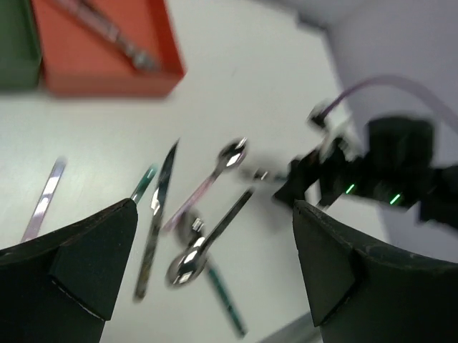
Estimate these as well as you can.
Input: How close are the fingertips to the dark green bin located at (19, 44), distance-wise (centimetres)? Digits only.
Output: 36.8
